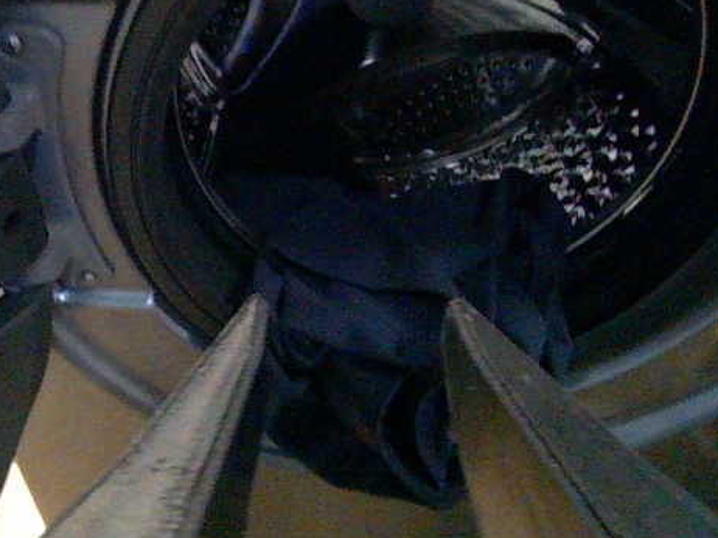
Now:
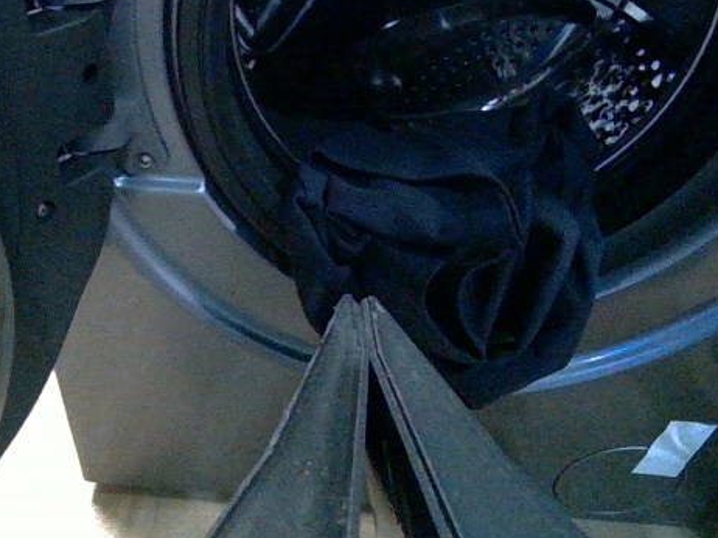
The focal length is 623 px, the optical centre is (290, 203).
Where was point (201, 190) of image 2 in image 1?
[149, 302]
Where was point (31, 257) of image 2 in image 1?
out of view
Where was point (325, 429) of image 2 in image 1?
on the gripper
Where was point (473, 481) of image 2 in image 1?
on the gripper
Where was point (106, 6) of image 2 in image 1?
[26, 146]
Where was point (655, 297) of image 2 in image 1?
[628, 389]
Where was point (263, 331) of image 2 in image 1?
hidden
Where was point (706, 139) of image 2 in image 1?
[676, 237]
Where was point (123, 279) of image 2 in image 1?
[76, 386]
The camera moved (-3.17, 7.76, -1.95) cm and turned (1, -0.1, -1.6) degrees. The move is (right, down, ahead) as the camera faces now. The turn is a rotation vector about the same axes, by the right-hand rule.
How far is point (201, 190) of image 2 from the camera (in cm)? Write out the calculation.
In image 1: (149, 302)
Lens distortion: small
With the camera's turn undone = (149, 302) rotated by (-1, 0.1, 1.6) degrees = (147, 309)
Parallax in y = 309 - 190 = 119 px
Pixels from centre = 309 - 203 = 106 px
Depth = (focal length × move down - pixels from centre × move ahead) / parallax = (623 × 7.76 - 106 × (-1.95)) / 119 = (4834.48 - (-206.7)) / 119 = 5041.18 / 119 = 42.4 cm
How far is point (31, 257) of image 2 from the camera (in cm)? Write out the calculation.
In image 1: out of view, so can't triangulate
Depth ≈ 32.4 cm
